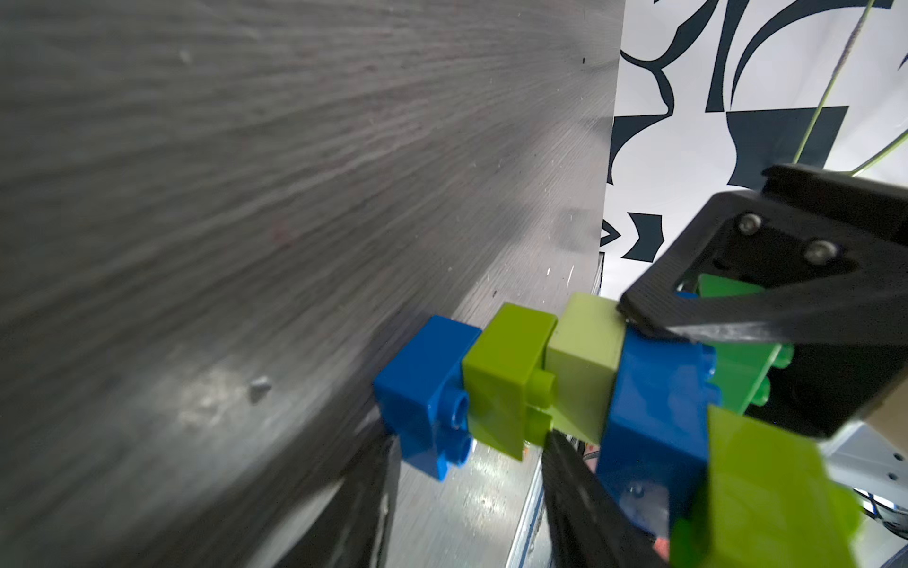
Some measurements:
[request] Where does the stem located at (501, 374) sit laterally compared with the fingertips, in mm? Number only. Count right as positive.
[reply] 10
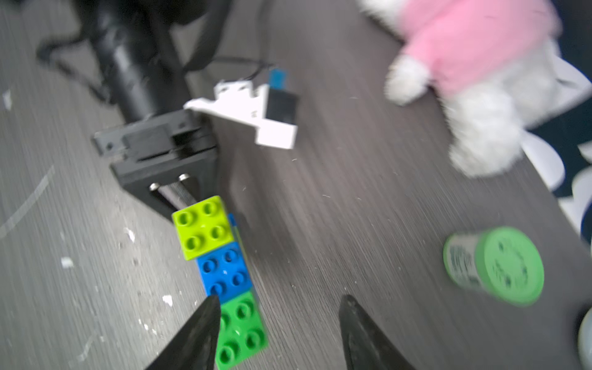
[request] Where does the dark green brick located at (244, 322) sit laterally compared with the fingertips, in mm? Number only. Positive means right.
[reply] -26
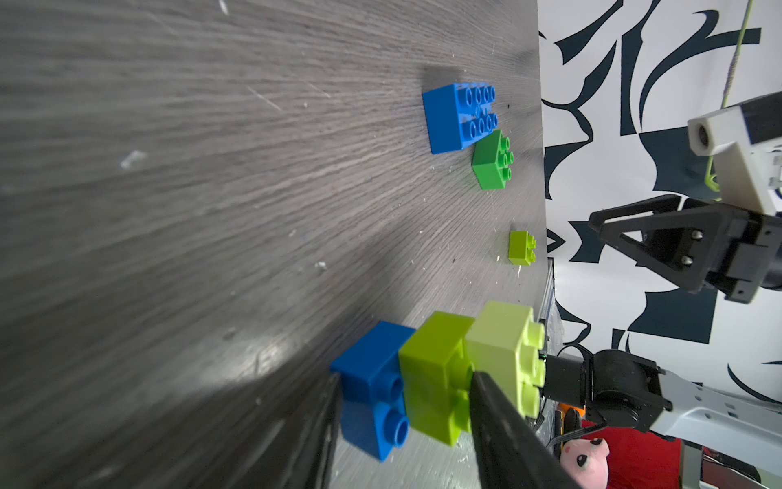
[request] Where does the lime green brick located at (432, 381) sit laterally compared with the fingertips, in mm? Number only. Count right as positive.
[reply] 10
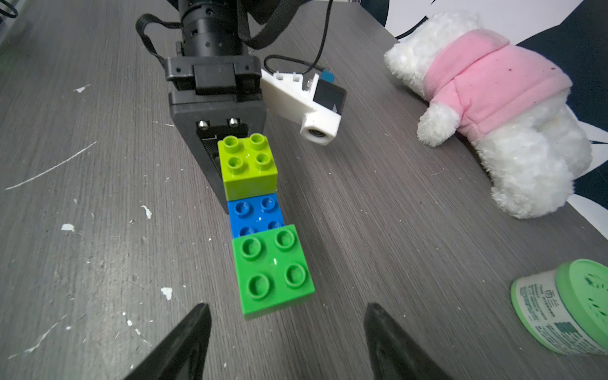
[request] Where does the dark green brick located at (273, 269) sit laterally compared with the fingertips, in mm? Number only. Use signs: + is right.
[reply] -10
